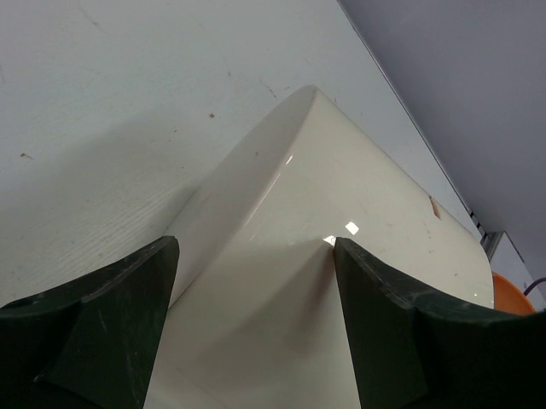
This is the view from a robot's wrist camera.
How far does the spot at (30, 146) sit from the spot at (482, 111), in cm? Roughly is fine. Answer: 73 centimeters or so.
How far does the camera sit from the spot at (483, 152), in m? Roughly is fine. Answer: Maybe 0.68 meters.
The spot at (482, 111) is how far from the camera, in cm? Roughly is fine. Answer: About 64 centimeters from the camera.
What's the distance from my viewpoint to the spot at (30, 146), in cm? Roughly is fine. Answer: I'd say 31 centimeters.
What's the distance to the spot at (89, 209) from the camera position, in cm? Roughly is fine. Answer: That's 33 centimeters.
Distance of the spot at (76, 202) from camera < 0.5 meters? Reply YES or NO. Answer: YES
